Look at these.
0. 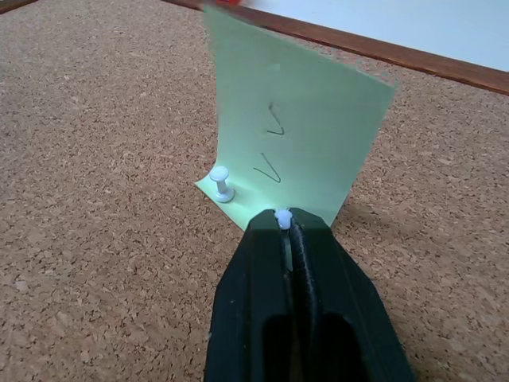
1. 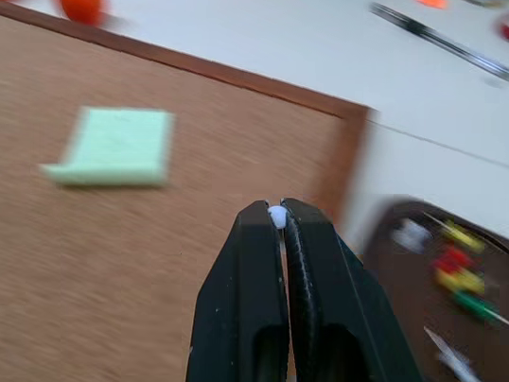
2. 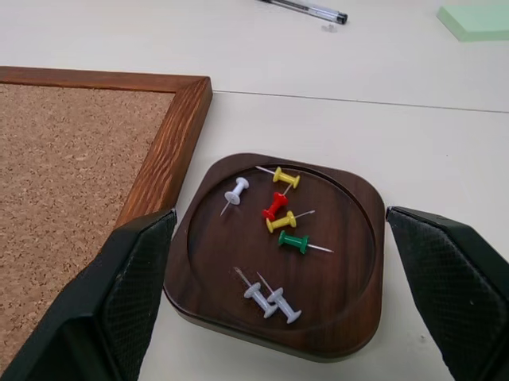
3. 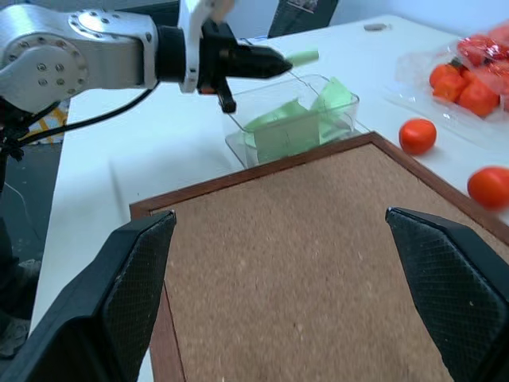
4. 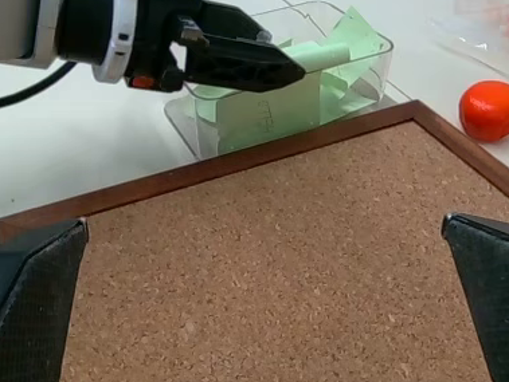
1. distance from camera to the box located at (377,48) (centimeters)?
36.9
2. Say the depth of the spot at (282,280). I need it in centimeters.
26.5
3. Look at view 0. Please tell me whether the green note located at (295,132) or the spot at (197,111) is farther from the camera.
spot at (197,111)
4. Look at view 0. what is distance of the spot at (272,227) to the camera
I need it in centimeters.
8.5
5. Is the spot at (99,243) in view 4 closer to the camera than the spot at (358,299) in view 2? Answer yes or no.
no
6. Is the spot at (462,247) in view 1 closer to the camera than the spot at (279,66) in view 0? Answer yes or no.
no
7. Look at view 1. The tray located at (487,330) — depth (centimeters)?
15.8
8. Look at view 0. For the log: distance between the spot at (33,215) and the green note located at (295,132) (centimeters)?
10.0
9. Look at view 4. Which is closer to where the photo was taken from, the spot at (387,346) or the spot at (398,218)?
spot at (387,346)
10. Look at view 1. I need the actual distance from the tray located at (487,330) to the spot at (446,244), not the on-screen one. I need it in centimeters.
4.1
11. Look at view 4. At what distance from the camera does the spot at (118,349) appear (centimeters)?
23.5
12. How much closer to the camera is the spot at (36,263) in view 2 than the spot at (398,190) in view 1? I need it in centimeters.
8.5
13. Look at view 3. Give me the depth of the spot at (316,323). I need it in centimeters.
20.9
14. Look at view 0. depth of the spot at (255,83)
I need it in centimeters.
9.0
